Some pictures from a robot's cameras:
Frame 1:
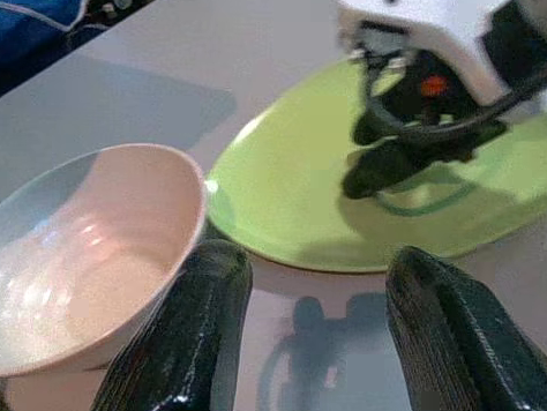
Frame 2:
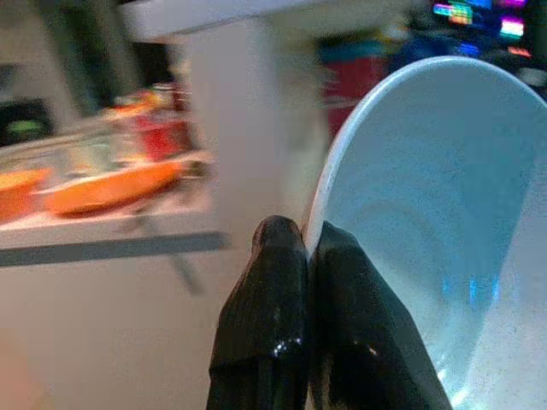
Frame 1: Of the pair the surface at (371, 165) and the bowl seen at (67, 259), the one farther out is the bowl seen at (67, 259).
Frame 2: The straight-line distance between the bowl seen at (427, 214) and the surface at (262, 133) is 26.3 cm.
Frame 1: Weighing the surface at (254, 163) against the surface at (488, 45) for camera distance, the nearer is the surface at (488, 45).
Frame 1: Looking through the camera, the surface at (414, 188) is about 27.1 cm away.
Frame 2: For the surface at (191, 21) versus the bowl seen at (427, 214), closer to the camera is the bowl seen at (427, 214).
